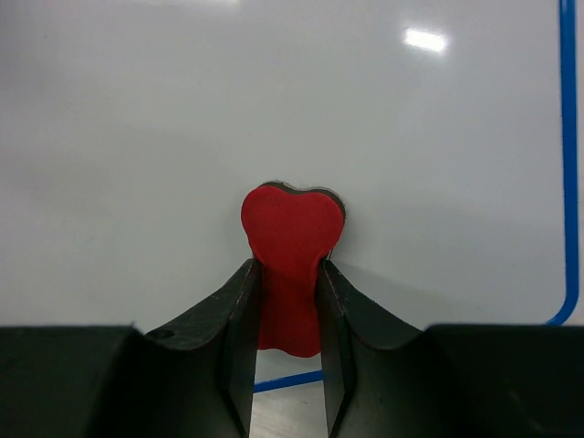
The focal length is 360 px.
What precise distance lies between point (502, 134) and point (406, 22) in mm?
58

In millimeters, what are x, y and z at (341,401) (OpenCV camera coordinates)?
(10, 36, 70)

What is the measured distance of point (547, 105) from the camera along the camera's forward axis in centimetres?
14.0

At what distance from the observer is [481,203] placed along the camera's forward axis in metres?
0.15

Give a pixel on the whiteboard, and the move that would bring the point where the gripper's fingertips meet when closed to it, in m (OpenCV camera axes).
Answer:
(274, 119), offset (-0.003, -0.058, -0.006)

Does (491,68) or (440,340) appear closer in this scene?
(440,340)

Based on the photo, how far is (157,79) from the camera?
141 millimetres

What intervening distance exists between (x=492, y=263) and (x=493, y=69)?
8.0 centimetres

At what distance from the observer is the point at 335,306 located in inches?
3.66

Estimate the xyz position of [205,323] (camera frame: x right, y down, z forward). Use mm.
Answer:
(-19, 24, 81)

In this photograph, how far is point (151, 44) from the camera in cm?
13.7

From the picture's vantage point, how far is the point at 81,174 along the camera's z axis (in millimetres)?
152

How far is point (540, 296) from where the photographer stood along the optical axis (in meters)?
0.16

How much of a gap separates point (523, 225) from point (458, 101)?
0.200 ft

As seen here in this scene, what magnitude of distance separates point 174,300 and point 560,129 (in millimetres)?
178

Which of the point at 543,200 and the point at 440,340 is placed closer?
the point at 440,340

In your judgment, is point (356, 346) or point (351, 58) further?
point (351, 58)

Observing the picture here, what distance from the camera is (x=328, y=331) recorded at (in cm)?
9.4
